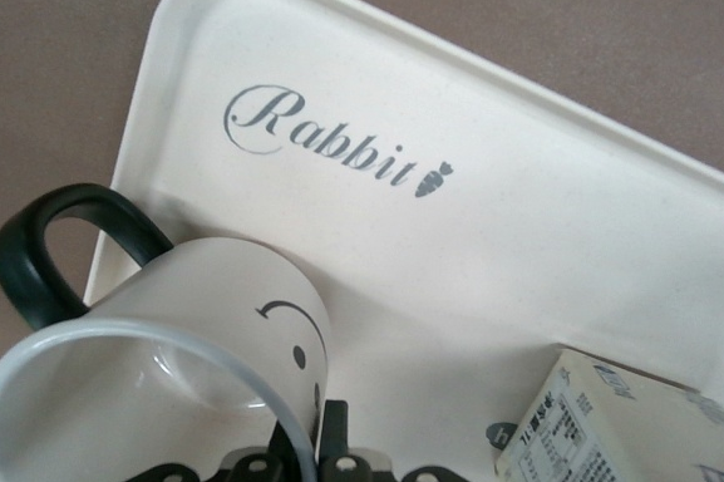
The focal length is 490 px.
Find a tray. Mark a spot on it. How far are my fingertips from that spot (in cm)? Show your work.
Where the fingertips would meet: at (313, 445), depth ≈ 16.4 cm
Tray: at (474, 224), depth ≈ 19.1 cm
Ahead = object depth − fingertip depth = 19.1 − 16.4 = 2.7 cm
Right of the fingertips ≈ 6.2 cm
Down from the fingertips ≈ -7.7 cm
Total distance = √(ahead² + right² + down²) = √(2.7² + 6.2² + (-7.7)²) = 10.2 cm
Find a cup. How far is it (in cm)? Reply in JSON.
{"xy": [182, 369], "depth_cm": 21.3}
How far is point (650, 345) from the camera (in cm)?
20.5
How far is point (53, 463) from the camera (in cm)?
15.3
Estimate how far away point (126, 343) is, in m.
0.194
